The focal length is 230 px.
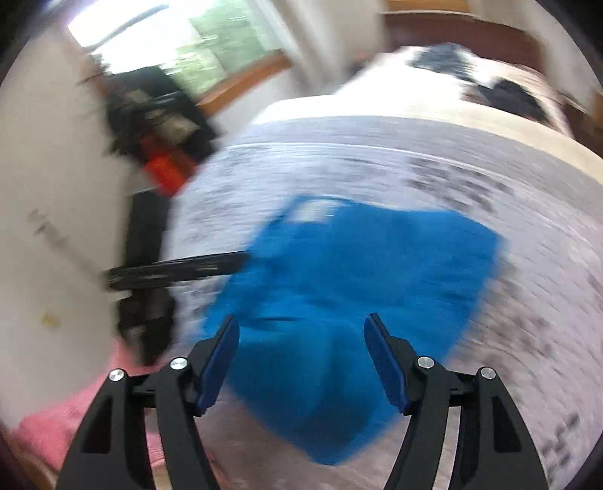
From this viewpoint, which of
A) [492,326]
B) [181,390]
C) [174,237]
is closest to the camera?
[181,390]

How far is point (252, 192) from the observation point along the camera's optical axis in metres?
0.51

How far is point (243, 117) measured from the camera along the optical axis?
1520mm

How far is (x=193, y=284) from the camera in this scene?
1.397 ft

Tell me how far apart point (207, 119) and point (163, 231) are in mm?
1205

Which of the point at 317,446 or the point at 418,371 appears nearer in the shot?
the point at 418,371

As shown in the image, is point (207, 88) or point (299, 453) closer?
point (299, 453)

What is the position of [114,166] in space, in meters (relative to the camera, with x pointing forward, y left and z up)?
(0.976, 1.141, 0.554)

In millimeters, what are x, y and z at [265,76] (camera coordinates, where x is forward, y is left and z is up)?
(1468, 301, 1502)

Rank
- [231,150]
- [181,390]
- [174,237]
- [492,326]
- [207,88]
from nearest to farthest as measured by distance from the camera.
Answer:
[181,390], [492,326], [174,237], [231,150], [207,88]

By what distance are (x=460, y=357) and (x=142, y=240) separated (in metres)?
0.37

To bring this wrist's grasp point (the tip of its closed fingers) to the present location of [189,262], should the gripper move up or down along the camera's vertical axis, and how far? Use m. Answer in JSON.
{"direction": "up", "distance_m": 0.031}

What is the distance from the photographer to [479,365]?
0.18m

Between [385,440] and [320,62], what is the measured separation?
2.46 metres

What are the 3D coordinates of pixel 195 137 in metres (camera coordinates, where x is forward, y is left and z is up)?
(1.089, 0.607, 0.681)

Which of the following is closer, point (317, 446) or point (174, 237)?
point (317, 446)

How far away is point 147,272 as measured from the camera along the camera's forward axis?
192mm

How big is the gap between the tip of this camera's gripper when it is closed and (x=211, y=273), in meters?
0.13

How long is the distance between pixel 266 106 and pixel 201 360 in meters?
2.02

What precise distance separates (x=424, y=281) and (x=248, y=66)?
206.4cm

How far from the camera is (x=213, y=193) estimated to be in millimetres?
587

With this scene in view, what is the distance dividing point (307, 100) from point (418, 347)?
0.88 metres

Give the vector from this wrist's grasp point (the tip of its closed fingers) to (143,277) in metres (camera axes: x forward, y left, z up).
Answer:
(0.064, 0.161, 0.015)

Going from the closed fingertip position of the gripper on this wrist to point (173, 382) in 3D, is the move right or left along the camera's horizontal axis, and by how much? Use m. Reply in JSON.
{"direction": "left", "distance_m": 0.047}

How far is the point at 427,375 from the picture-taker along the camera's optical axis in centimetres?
6.7

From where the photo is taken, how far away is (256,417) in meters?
0.25

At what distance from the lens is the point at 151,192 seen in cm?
22.3
